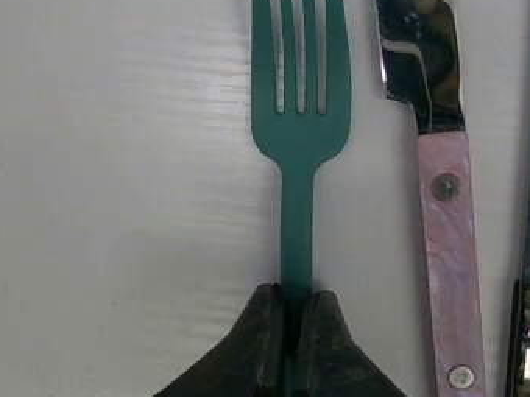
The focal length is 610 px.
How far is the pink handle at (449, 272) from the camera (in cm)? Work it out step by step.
Real size ≈ 1.1 cm
Opposite edges: (427, 274), (476, 271)
Size in the image = √((476 − 427)² + (274 − 271)²) = 49 px
Distance = focal length × real size / size in the image = 610 × 1.1 / 49 = 13.7 cm
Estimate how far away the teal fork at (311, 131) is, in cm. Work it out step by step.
Real size ≈ 2.2 cm
Opposite edges: (253, 131), (348, 131)
Size in the image = 348 − 253 = 95 px
Distance = focal length × real size / size in the image = 610 × 2.2 / 95 = 14.1 cm
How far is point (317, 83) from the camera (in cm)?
14.0
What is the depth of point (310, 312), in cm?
12.5
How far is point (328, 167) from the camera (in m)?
0.145
